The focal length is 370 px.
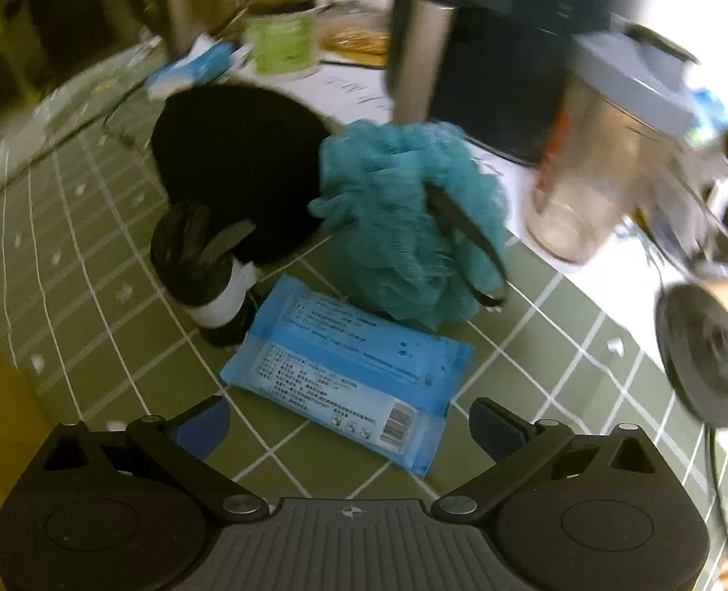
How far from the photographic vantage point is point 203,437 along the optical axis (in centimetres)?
10.8

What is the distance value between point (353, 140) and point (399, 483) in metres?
0.179

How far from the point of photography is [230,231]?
16.1 centimetres

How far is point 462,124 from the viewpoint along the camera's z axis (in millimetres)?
321

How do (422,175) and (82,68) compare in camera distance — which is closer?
(422,175)

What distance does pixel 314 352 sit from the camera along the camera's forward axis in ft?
0.636

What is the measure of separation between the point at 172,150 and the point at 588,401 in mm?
303

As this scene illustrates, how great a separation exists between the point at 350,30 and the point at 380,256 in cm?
50.3

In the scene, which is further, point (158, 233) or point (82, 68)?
point (82, 68)

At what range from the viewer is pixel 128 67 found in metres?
0.507

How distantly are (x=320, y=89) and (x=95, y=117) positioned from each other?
1.131ft

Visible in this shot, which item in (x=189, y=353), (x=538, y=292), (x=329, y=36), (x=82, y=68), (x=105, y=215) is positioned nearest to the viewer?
(x=189, y=353)

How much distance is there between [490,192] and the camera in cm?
17.3

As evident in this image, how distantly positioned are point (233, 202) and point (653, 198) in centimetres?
35.8

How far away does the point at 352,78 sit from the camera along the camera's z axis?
0.415 m

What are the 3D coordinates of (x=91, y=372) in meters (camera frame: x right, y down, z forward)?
(-0.183, 0.050, 0.194)

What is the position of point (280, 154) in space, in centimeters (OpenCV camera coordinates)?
(-4.6, -7.9, 19.2)

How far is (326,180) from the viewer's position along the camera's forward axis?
0.590 ft

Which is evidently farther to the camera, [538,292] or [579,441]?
[538,292]

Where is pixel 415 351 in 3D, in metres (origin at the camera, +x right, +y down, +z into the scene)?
(0.028, 0.030, 0.196)

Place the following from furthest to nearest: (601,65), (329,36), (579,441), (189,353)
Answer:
(329,36)
(189,353)
(601,65)
(579,441)

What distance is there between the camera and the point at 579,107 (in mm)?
165

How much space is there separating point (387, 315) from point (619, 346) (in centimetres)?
17.4
